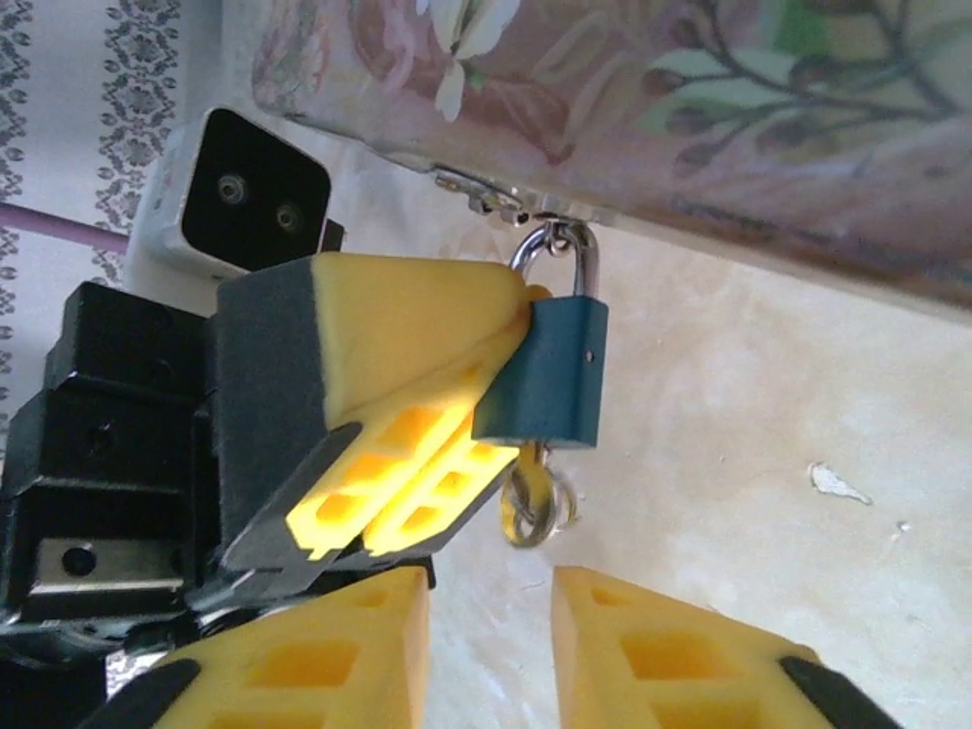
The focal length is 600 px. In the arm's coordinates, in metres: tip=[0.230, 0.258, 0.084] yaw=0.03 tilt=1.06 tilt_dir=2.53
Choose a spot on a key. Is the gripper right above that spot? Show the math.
Key: pixel (532, 501)
Spot straight below the gripper: (757, 542)
Gap right in the picture ≈ -0.001 m
Gap up in the picture ≈ 0.014 m
Picture right, in the arm's axes = (cos(yaw), sin(yaw)) = (cos(0.03), sin(0.03)) = (1.000, 0.030)
Picture up, in the arm's axes = (-sin(yaw), cos(yaw)) = (-0.030, 1.000)
Move = gap right × picture right + gap up × picture up = -0.001 × (1.000, 0.030) + 0.014 × (-0.030, 1.000) = (-0.001, 0.014) m
New position = tip + move = (0.230, 0.258) + (-0.001, 0.014) = (0.229, 0.272) m
Distance to move = √((-0.001)² + 0.014²) = 0.014 m
Lined up (within 0.02 m)? 0.014 < 0.02, so yes
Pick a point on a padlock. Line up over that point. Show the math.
Padlock: pixel (550, 372)
Spot straight below the gripper: (757, 542)
Gap right in the picture ≈ 0.004 m
Gap up in the picture ≈ 0.036 m
Picture right, in the arm's axes = (cos(yaw), sin(yaw)) = (cos(0.03), sin(0.03)) = (1.000, 0.030)
Picture up, in the arm's axes = (-sin(yaw), cos(yaw)) = (-0.030, 1.000)
Move = gap right × picture right + gap up × picture up = 0.004 × (1.000, 0.030) + 0.036 × (-0.030, 1.000) = (0.003, 0.036) m
New position = tip + move = (0.230, 0.258) + (0.003, 0.036) = (0.233, 0.294) m
Distance to move = √(0.003² + 0.036²) = 0.036 m
Lined up before moving (within 0.02 m)? 0.036 ≥ 0.02, so no
